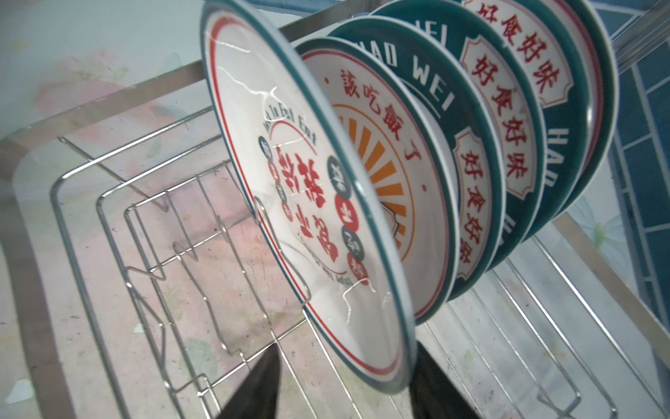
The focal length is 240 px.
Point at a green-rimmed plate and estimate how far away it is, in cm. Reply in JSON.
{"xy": [433, 76], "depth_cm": 10.5}
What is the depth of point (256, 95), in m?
0.113
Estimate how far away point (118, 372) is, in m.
0.215
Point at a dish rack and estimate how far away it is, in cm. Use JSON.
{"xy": [522, 339], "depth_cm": 25.2}
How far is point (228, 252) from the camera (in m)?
0.249
